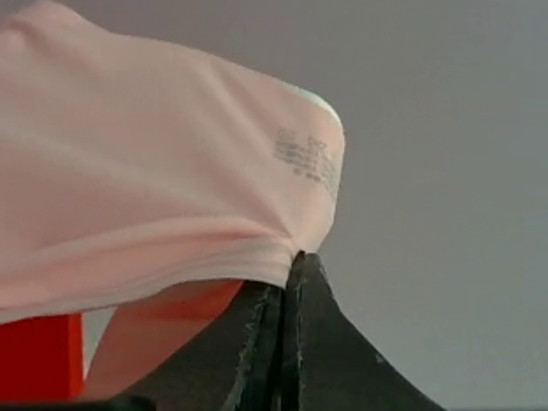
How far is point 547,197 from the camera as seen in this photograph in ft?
1.438

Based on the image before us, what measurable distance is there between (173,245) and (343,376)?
0.073 metres

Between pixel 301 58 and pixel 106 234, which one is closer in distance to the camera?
pixel 106 234

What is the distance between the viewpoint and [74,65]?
0.168 m

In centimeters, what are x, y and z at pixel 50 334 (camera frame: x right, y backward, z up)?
(-15.1, -48.8, -8.7)

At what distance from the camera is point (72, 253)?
152 mm

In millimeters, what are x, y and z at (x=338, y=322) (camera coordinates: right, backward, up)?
(10, -109, -18)

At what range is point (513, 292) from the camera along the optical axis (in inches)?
18.86

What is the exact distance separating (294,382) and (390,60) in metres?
0.358

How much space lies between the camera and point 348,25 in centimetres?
41.6

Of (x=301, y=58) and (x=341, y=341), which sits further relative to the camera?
(x=301, y=58)

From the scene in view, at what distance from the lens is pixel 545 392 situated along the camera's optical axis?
1.691 ft

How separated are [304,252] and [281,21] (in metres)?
0.300

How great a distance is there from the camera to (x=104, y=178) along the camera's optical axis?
157mm

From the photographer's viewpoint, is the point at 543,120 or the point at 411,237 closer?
the point at 543,120

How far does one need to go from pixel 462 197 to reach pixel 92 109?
33.5 centimetres

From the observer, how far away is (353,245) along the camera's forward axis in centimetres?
49.2

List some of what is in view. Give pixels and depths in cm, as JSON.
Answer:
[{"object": "pale pink garment", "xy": [28, 173], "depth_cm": 15.7}]
